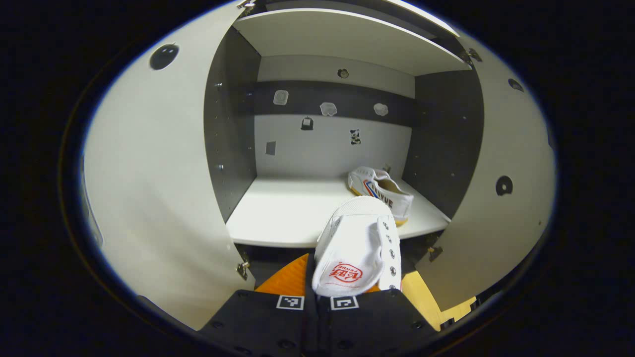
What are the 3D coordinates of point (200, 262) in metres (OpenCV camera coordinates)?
(-0.141, 0.112, 0.127)

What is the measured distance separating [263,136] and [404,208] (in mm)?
389

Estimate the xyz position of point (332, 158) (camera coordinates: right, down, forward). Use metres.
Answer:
(0.044, -0.071, 0.450)

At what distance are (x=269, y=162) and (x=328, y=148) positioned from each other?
0.175m

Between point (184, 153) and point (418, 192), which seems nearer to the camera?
point (184, 153)

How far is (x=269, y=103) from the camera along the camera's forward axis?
13.94 inches

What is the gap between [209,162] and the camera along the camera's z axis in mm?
189

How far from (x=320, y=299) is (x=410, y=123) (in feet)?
1.721

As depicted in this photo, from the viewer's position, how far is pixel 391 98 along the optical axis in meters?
0.365

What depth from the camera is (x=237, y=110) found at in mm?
262

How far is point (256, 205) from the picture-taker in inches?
12.25

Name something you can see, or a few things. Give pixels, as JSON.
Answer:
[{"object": "white canvas shoe", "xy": [358, 238]}]

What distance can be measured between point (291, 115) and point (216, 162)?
0.250 meters

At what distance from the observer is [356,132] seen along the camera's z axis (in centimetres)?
41.4

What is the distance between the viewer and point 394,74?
1.055ft

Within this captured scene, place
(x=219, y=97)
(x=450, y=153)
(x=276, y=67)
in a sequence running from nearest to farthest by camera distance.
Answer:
(x=219, y=97), (x=450, y=153), (x=276, y=67)

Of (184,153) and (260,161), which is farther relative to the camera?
(260,161)

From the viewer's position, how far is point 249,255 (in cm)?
29.6
